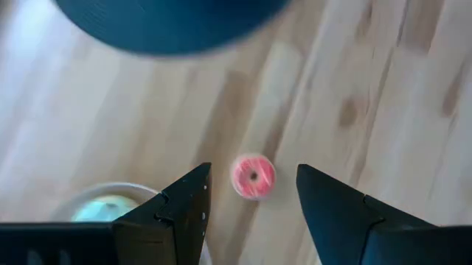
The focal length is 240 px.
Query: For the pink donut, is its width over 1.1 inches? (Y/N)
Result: Y
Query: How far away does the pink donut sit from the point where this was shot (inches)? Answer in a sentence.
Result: The depth is 10.5 inches.
